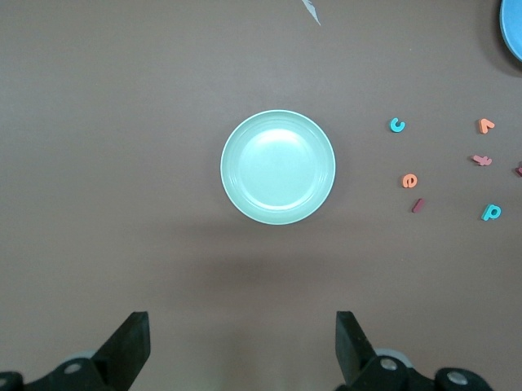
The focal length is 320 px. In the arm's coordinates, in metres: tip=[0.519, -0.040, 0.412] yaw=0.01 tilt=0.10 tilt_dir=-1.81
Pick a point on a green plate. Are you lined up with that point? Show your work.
Green plate: pixel (278, 159)
Spot straight below the gripper: (263, 191)
Error right in the image ≈ 0.028 m
Error up in the image ≈ 0.056 m
Image right, in the arm's axes = (cos(yaw), sin(yaw)) = (cos(0.01), sin(0.01)) = (1.000, 0.010)
Image up, in the arm's axes = (-sin(yaw), cos(yaw)) = (-0.010, 1.000)
Move = error right × image right + error up × image up = 0.028 × (1.000, 0.010) + 0.056 × (-0.010, 1.000) = (0.027, 0.056) m
New position = tip + move = (0.519, -0.040) + (0.027, 0.056) = (0.546, 0.016) m
Length of the move = √(0.027² + 0.056²) = 0.062 m
Lined up (within 0.02 m)? 0.062 ≥ 0.02, so no
